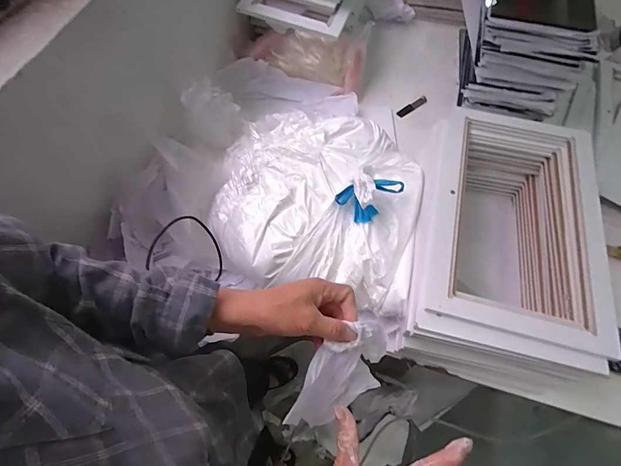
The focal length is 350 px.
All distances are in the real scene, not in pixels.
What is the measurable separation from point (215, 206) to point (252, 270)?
145mm

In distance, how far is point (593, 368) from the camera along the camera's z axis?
470 millimetres

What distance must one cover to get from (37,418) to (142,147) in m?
0.522

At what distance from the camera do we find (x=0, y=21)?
19.16 inches

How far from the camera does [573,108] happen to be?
0.875m

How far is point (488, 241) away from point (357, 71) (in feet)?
1.699

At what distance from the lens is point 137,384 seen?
31.0 cm

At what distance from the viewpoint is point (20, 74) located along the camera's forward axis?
1.470ft

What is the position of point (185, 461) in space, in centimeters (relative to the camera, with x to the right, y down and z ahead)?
(-9.9, 18.1, 27.7)

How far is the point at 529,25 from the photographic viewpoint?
65.0 cm

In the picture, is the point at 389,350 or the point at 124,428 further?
the point at 389,350

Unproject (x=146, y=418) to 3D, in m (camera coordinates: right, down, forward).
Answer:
(-0.133, 0.150, 0.283)

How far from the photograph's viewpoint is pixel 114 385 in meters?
0.289

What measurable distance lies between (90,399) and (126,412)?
3.1 cm

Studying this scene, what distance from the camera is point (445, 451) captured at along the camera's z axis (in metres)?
0.334

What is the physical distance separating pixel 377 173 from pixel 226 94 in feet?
1.169

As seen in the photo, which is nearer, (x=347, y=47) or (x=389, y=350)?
(x=389, y=350)

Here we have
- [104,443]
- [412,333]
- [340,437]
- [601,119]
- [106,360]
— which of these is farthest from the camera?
[601,119]

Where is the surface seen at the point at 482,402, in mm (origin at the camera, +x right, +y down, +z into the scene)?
(662, 651, 1343)

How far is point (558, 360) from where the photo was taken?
471mm

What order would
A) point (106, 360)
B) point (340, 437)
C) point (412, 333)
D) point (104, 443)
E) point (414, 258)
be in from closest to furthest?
point (104, 443) → point (106, 360) → point (340, 437) → point (412, 333) → point (414, 258)

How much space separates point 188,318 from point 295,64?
760mm

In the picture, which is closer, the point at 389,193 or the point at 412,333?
the point at 412,333
